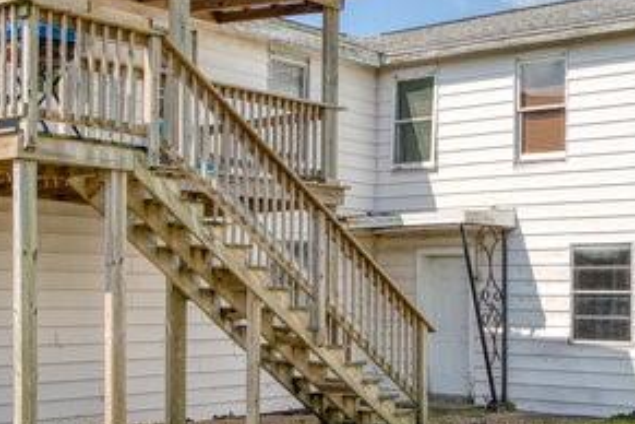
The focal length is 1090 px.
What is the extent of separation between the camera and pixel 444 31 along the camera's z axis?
1703 centimetres

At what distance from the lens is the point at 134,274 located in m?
13.3

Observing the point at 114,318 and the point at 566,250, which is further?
the point at 566,250

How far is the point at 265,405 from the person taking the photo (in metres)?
14.6

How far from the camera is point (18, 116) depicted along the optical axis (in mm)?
8279

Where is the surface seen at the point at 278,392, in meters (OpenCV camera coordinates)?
(-0.53, 2.45, 14.80)

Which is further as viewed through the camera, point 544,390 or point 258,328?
point 544,390

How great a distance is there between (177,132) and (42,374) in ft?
13.4

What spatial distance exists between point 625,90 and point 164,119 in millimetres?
7009

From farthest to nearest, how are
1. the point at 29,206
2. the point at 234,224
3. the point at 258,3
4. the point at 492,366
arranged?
the point at 492,366 > the point at 258,3 > the point at 234,224 > the point at 29,206

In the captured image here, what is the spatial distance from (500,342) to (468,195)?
7.00 feet

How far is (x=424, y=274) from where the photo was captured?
16.0m

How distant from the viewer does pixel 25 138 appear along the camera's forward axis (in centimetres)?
825

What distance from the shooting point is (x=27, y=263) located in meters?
8.28

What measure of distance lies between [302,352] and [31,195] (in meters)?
3.61

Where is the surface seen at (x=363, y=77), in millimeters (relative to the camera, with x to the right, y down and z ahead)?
(693, -2012, 16367)

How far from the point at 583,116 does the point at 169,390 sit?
6846mm

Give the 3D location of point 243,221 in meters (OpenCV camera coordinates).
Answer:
(-0.66, 0.09, 9.85)

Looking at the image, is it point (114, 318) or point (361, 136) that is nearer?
point (114, 318)

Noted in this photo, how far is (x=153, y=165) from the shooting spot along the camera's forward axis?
9225mm

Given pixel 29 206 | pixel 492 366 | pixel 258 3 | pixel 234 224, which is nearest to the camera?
pixel 29 206

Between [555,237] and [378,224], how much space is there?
2499mm

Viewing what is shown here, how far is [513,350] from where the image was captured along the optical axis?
48.7 feet
